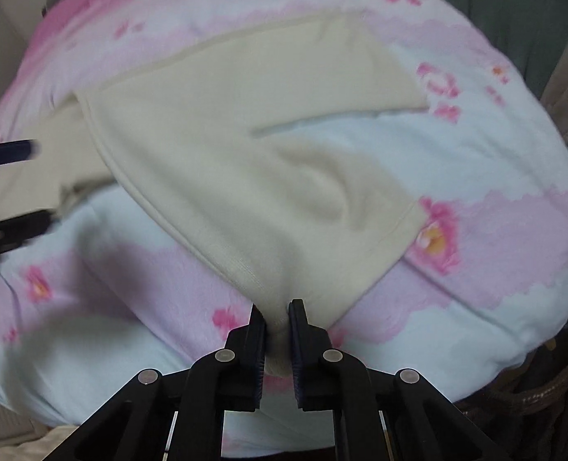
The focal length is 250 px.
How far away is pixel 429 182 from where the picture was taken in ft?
0.78

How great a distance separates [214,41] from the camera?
30.8 centimetres

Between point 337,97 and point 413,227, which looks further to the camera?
point 337,97

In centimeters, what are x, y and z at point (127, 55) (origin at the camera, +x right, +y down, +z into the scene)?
(-28.0, -32.5, 31.4)

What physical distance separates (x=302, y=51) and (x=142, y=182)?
0.29m

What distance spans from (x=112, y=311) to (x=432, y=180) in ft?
1.24

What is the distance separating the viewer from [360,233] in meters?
0.23

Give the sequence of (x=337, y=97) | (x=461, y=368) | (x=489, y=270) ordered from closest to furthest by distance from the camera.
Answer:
1. (x=461, y=368)
2. (x=489, y=270)
3. (x=337, y=97)

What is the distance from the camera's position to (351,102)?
10.64 inches

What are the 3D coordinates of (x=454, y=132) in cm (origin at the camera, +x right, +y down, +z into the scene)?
(22.0, -12.8, 25.5)

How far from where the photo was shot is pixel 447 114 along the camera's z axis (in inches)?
10.29

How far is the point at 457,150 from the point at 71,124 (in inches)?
23.08

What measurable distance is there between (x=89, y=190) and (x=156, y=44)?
289 millimetres

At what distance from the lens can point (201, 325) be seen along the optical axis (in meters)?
0.22

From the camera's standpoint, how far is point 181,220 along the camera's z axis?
0.14m

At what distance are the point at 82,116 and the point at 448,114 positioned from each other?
0.56 m

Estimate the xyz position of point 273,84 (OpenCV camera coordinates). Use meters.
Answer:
(-0.012, -0.185, 0.281)

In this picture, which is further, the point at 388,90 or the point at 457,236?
the point at 388,90

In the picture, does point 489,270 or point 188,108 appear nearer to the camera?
point 489,270

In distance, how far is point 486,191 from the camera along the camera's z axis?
0.767 feet

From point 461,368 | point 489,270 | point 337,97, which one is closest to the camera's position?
point 461,368

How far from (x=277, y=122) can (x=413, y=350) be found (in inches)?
10.89

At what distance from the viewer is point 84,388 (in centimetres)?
19.1
